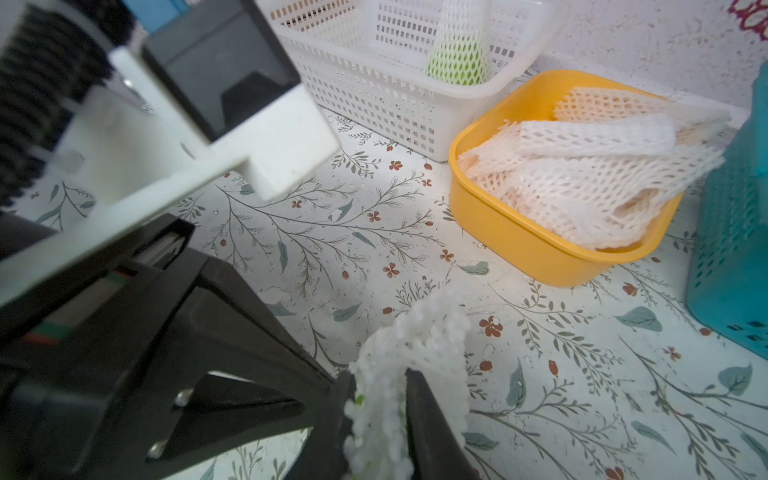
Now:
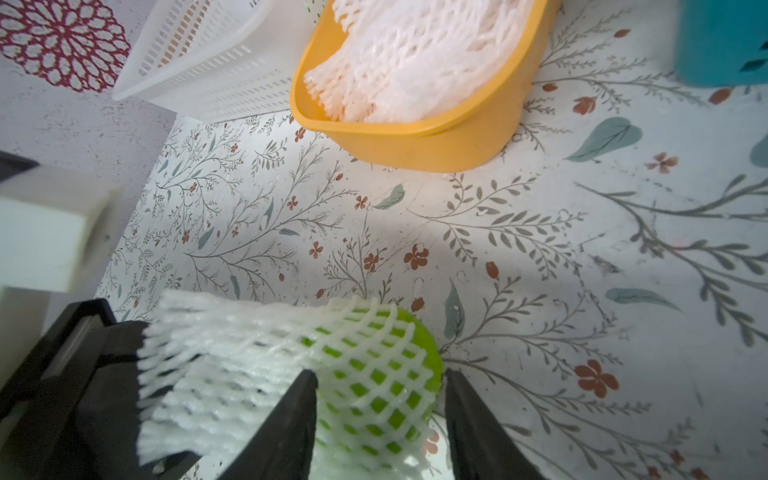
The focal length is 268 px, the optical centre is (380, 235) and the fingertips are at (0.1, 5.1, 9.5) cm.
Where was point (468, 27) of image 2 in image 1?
[605, 205]
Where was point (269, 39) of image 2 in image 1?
[453, 104]
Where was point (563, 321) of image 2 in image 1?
[601, 430]
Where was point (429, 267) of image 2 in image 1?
[501, 340]
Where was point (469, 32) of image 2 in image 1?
[606, 209]
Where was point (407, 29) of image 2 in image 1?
[572, 180]
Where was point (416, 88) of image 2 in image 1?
[565, 217]
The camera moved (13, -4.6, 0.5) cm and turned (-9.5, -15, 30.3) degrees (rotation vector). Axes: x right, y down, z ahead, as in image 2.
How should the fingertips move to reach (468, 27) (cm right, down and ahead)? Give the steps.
In image 1: (605, 205)
Lens distortion: small
Without the rotation = (605, 205) rotated by (9.5, 15, -30.3) degrees = (702, -39)
Disparity in x = 702 - 468 = 234 px
Pixels from centre = 702 - 380 = 322 px
Depth = (focal length * move right - pixels from centre * move ahead) / disparity = (268 * 13 - 322 * 0.5) / 234 = (3484 - 161) / 234 = 3323 / 234 = 14.2 cm
Right of the camera ≈ 4.7 cm
Down from the camera ≈ -10.3 cm
From the fingertips = (right, down, depth) - fingertips = (4.7, -10.3, 14.2) - (0.1, 5.1, 9.5) = (4.6, -15.4, 4.7) cm
Between the fingers? no
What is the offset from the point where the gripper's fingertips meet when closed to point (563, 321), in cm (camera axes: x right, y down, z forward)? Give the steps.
In image 1: (601, 430)
Lens distortion: small
Without the rotation = (601, 430) rotated by (9.5, 15, -30.3) degrees = (815, 237)
Disparity in x = 815 - 563 = 252 px
Pixels from centre = 815 - 380 = 435 px
Depth = (focal length * move right - pixels from centre * move ahead) / disparity = (268 * 13 - 435 * 0.5) / 252 = (3484 - 217.5) / 252 = 3266.5 / 252 = 13.0 cm
Right of the camera ≈ 8.9 cm
Down from the camera ≈ 3.9 cm
From the fingertips = (right, down, depth) - fingertips = (8.9, 3.9, 13.0) - (0.1, 5.1, 9.5) = (8.8, -1.2, 3.5) cm
Between the fingers? no
